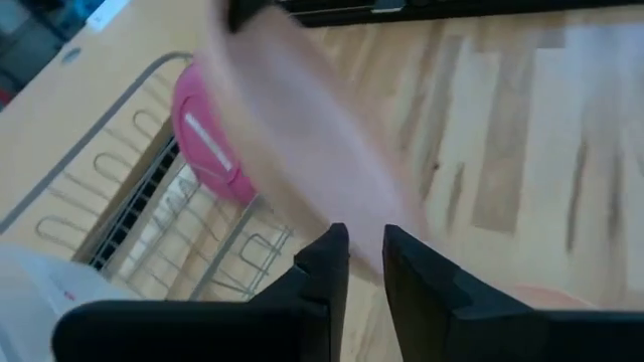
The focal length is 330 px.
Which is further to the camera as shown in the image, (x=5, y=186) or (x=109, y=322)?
(x=5, y=186)

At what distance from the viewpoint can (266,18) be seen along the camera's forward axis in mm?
198

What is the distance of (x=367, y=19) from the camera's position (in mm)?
586

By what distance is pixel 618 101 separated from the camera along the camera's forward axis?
0.372 metres

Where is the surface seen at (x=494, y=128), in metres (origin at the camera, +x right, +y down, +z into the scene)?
(0.212, -0.070, 0.405)

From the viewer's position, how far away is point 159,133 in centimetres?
62.7

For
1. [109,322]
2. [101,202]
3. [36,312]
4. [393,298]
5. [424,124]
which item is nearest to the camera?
[109,322]

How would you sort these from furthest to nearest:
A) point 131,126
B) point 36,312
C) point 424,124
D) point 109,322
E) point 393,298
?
point 131,126, point 424,124, point 36,312, point 393,298, point 109,322

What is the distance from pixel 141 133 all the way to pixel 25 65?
10.408 feet

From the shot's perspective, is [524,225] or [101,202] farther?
[101,202]

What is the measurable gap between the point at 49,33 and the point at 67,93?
113.72 inches

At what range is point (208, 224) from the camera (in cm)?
47.4

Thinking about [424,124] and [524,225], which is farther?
[424,124]

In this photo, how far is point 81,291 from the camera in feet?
1.122

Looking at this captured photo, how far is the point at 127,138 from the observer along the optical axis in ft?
2.123

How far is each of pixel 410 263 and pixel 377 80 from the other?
1.563 ft

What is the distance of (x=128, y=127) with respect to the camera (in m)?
0.670

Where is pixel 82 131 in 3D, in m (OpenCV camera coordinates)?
(-0.553, -0.121, 0.734)

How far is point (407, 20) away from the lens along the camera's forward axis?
55.9cm

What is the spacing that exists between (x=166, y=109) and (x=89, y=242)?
28.8 centimetres

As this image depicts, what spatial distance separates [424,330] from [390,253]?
0.080 feet

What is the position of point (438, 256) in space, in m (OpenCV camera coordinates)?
(0.028, 0.018, 0.079)

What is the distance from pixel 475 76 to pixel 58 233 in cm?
73.4
